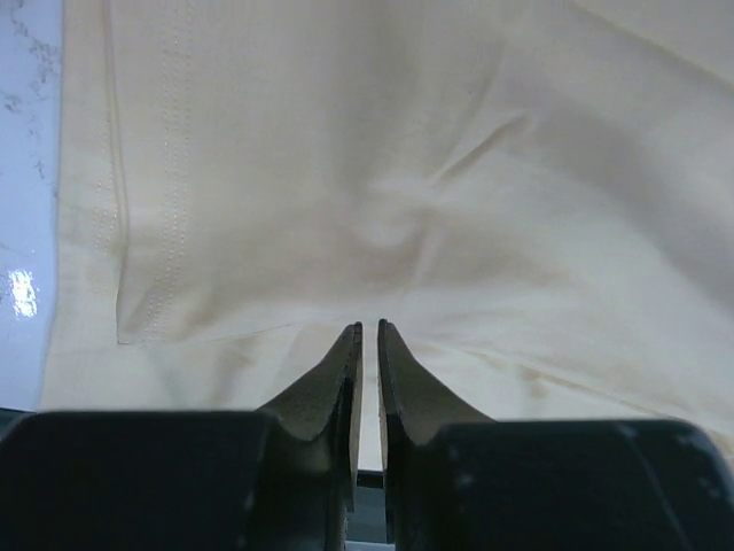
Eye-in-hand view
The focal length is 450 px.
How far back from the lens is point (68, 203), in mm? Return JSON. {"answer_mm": 173}
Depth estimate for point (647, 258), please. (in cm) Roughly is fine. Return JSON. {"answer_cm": 20}
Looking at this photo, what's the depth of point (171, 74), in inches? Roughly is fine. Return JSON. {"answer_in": 6}
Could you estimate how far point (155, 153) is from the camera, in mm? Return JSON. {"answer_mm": 161}
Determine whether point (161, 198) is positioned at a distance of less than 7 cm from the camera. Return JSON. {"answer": false}
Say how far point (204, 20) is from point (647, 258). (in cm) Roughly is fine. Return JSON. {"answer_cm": 20}
